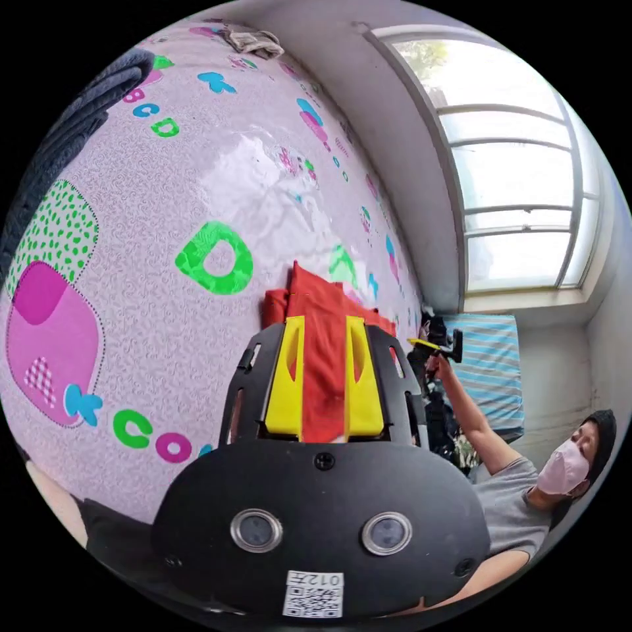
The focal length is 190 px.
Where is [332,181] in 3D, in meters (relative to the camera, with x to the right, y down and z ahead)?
(0.034, -0.383, 0.426)

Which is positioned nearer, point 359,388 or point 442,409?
point 359,388

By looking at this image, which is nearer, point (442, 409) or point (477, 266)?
point (442, 409)

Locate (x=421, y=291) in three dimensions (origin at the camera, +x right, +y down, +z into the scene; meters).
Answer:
(1.014, -0.291, 1.669)

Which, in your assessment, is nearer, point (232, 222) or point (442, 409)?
point (232, 222)

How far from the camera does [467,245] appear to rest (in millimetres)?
1228

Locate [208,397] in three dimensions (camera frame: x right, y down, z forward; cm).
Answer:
(-11.9, 8.3, 16.7)

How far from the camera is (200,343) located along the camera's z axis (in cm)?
16.9

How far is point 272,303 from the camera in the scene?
9.17 inches

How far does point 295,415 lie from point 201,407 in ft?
0.520

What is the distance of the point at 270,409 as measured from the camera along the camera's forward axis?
0.067 m

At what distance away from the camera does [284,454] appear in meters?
0.048

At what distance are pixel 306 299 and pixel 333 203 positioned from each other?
0.979 feet

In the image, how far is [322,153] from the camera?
1.320 feet

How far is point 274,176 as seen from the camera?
260 mm

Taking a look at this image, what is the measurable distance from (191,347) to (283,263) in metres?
0.177

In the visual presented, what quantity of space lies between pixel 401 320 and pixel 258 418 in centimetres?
91.8

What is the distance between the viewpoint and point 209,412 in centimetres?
16.5

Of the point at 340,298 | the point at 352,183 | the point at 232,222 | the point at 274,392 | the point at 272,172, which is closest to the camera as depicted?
the point at 274,392

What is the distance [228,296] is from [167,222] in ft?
0.361

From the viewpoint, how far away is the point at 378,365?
3.39 inches

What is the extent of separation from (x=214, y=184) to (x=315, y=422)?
1.306 ft

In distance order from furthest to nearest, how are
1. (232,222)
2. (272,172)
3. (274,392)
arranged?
(272,172)
(232,222)
(274,392)
